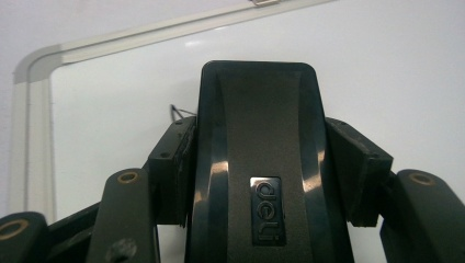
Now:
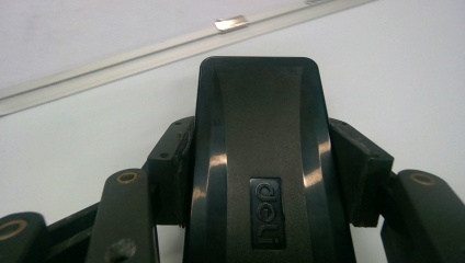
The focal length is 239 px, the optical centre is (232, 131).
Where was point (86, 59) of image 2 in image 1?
[133, 26]
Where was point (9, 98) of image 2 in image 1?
[75, 50]
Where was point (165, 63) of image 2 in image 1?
[208, 28]
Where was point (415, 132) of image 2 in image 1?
[425, 95]
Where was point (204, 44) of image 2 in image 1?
[242, 15]
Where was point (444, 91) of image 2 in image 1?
[451, 65]
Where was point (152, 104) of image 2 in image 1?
[198, 61]
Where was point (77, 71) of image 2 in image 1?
[132, 32]
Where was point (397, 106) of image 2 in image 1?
[410, 75]
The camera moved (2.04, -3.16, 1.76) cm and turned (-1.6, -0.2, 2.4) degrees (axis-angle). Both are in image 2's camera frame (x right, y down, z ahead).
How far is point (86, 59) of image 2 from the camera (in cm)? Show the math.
Match in image 1: (133, 26)
Lens distortion: small
Corrected for the turn = (133, 26) rotated by (1.6, 0.2, -2.4) degrees = (128, 22)
Disparity in x = 128 - 86 = 42 px
Pixels from centre = 128 - 232 = -104 px
Depth = (focal length * move right - pixels from centre * move ahead) / disparity = (239 * 2.04 - (-104) * 1.76) / 42 = (487.56 - (-183.04)) / 42 = 670.6 / 42 = 16.0 cm
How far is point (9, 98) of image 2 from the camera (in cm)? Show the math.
Match in image 1: (75, 50)
Lens distortion: small
Corrected for the turn = (75, 50) rotated by (1.6, 0.2, -2.4) degrees = (71, 49)
Disparity in x = 71 - 9 = 62 px
Pixels from centre = 71 - 232 = -161 px
Depth = (focal length * move right - pixels from centre * move ahead) / disparity = (239 * 2.04 - (-161) * 1.76) / 62 = (487.56 - (-283.36)) / 62 = 770.92 / 62 = 12.4 cm
